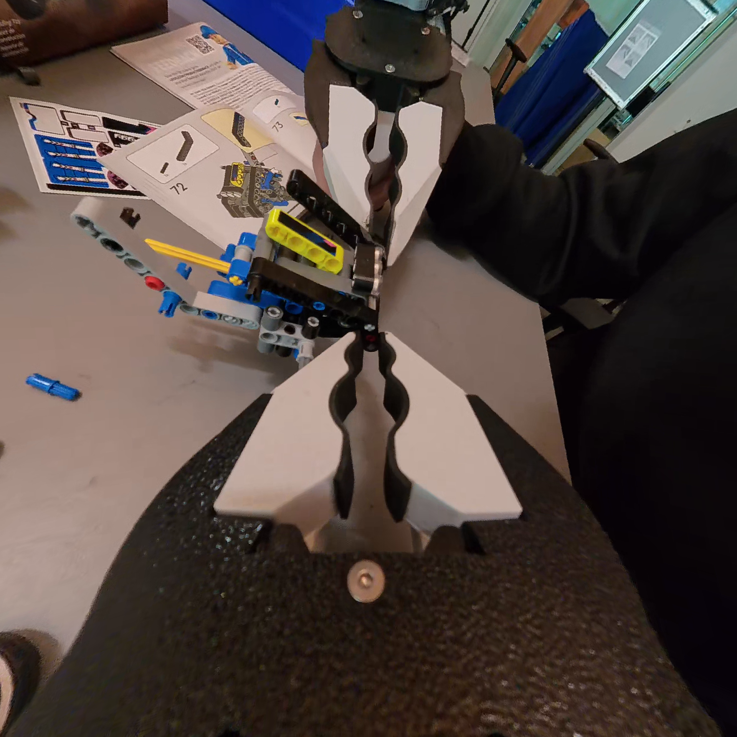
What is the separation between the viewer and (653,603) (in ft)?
0.677

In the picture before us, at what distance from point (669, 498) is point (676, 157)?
0.286 meters

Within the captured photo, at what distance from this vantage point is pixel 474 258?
1.147 ft

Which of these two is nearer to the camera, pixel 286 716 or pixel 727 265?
pixel 286 716

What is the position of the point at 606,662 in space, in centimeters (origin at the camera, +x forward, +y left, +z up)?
(4.2, -3.2, -4.0)

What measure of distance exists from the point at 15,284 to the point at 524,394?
327mm

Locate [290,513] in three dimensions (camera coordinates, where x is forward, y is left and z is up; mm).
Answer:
(64, 16, -30)

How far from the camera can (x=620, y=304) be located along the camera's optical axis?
0.569 metres

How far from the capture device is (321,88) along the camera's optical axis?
0.167 meters

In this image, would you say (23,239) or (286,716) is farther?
(23,239)

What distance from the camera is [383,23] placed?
17.9 centimetres

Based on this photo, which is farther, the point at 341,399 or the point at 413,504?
the point at 341,399

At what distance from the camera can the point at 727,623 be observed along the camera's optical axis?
0.179 meters

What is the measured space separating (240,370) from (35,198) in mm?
137

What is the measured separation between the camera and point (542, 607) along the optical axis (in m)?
0.047

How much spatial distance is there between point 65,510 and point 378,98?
252 millimetres

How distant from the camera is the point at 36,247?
0.488 ft

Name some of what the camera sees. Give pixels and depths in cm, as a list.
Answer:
- table [99, 438]: 12.5 cm
